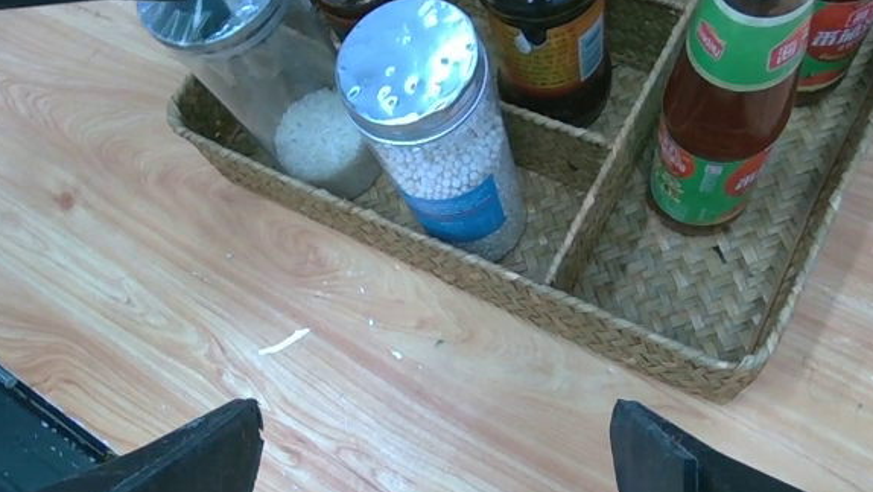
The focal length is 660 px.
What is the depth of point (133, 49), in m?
0.482
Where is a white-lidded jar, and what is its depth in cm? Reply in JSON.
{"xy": [414, 72], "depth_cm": 24.2}
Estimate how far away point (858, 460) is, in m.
0.314
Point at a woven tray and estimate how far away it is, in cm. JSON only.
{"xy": [668, 300], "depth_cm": 35.2}
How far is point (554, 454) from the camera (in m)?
0.344
